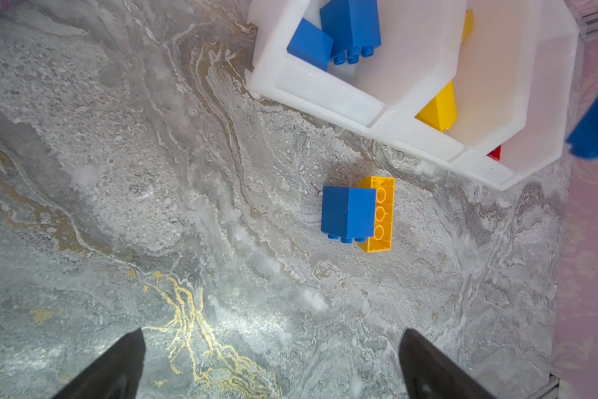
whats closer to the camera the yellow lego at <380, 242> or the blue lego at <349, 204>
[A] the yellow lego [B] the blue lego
B
